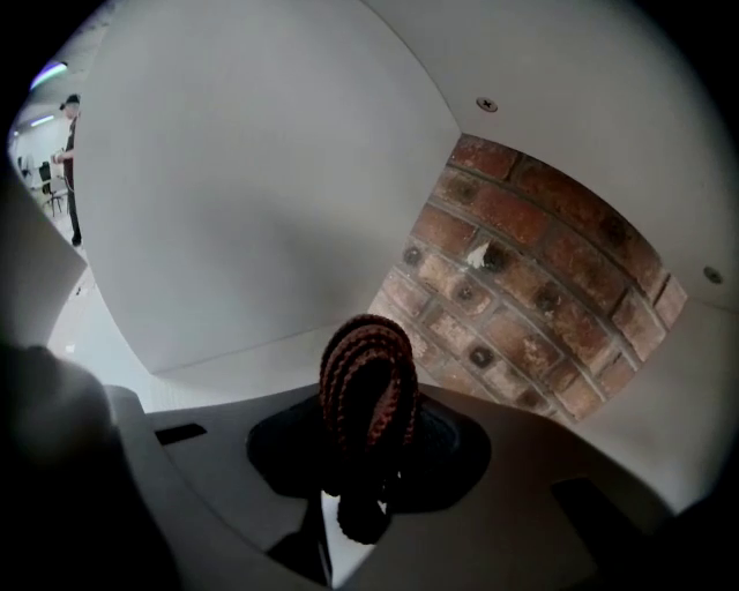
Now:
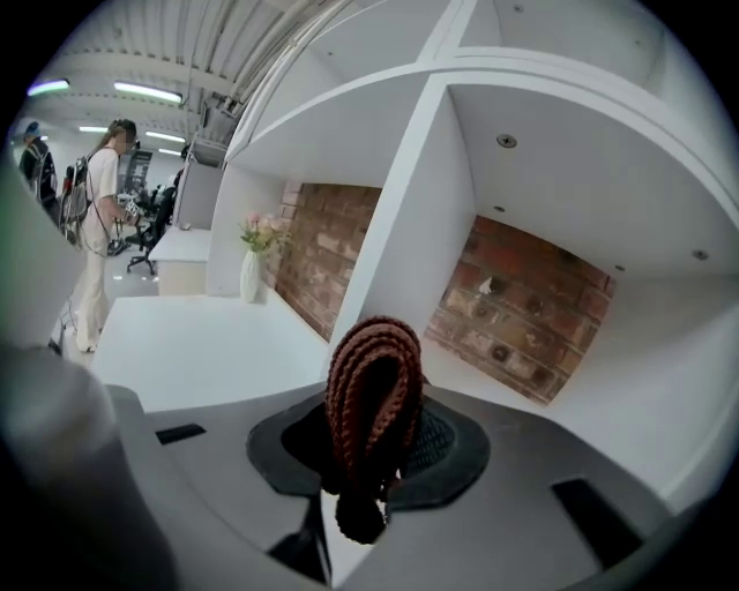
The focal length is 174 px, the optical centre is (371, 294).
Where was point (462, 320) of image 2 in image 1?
[437, 300]
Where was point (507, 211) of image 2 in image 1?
[503, 110]
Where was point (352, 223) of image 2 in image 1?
hidden
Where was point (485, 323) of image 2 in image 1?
[467, 311]
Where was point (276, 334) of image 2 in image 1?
hidden
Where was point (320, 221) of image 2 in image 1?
hidden
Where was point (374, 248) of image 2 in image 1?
moved
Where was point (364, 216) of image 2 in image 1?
hidden
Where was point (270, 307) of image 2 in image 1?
hidden
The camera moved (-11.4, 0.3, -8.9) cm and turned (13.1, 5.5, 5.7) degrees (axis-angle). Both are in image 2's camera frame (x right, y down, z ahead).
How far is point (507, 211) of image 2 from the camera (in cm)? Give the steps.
Match in image 1: (503, 110)
Lens distortion: too large to triangulate
Depth by eye: about 18.3 cm
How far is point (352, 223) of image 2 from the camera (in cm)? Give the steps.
Match in image 1: hidden, so can't triangulate
Depth by eye: about 49.8 cm
